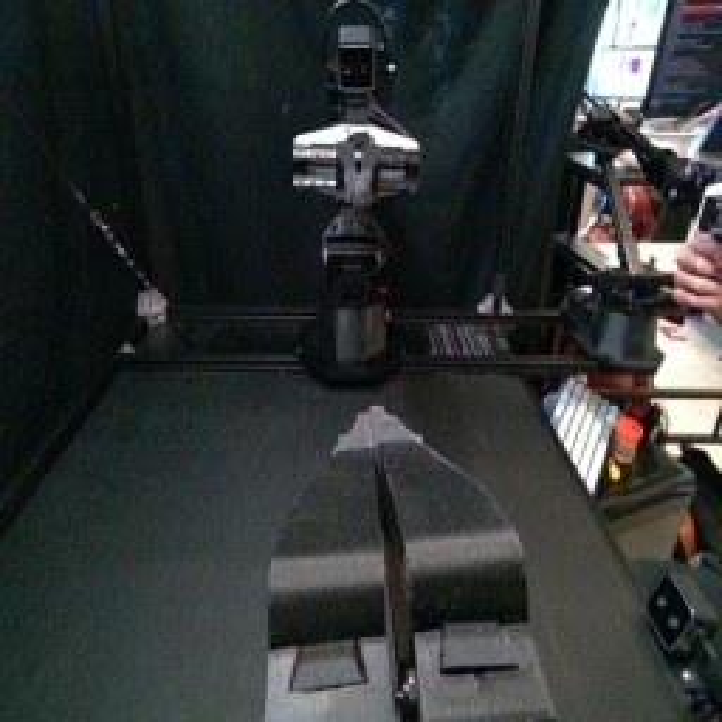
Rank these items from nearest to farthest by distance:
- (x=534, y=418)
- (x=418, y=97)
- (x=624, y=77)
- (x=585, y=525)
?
(x=585, y=525), (x=534, y=418), (x=418, y=97), (x=624, y=77)

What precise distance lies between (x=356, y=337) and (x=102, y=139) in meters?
0.521

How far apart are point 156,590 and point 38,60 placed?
1.879 ft

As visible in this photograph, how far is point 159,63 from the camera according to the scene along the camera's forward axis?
32.63 inches

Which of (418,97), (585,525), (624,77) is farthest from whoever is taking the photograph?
(624,77)

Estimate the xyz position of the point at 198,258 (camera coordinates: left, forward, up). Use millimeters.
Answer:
(353, 963, 177)

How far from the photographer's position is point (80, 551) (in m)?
0.494

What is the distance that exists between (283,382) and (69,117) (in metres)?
0.454

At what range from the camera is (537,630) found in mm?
443

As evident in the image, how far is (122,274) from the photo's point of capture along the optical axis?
84.4 centimetres

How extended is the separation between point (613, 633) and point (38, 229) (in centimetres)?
81.0

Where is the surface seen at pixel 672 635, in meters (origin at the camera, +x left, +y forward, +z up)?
(-0.298, 0.417, -0.193)

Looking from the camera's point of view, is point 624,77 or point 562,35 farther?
point 624,77

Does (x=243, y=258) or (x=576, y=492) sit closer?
(x=576, y=492)

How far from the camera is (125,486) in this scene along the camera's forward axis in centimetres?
56.8

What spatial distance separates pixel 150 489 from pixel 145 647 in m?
0.180

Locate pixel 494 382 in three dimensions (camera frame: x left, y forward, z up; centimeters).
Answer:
(-23.4, 76.9, -2.1)

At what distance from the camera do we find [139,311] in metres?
0.899

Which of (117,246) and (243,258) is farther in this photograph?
(243,258)

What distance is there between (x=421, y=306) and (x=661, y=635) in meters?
0.660

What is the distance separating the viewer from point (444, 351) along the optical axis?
0.841 m

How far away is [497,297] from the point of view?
942 mm

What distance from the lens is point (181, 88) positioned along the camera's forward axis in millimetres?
847
